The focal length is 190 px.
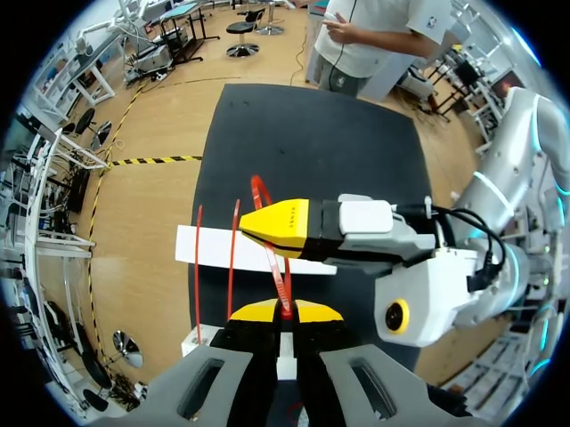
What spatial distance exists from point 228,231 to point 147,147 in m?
1.524

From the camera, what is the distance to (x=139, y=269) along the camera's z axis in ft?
3.372

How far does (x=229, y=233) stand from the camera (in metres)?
0.295

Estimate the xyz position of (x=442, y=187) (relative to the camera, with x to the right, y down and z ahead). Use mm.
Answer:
(1593, -343, 1473)

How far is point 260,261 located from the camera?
0.294 meters

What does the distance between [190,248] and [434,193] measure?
1984mm

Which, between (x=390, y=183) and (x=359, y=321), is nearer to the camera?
(x=359, y=321)

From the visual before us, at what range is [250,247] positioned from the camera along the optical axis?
295 mm

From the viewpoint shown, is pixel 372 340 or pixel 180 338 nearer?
pixel 372 340

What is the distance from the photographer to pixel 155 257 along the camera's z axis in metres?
1.056

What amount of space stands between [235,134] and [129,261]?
4.376ft

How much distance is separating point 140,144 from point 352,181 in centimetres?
170.2

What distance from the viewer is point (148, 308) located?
3.241ft

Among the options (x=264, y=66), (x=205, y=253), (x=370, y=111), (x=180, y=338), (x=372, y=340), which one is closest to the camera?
(x=205, y=253)

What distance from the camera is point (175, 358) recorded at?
0.944 metres

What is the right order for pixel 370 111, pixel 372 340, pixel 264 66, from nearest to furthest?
pixel 372 340, pixel 370 111, pixel 264 66

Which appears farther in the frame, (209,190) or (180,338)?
(180,338)

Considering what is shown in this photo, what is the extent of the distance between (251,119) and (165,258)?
1.101 m

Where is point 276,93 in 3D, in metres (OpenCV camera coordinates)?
(-0.039, -0.378, 0.473)

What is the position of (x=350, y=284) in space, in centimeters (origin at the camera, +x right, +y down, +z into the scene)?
(14.5, 15.3, 41.5)

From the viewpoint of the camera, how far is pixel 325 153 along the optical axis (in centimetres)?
45.8

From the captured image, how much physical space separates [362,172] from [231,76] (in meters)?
1.707

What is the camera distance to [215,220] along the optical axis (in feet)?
1.308
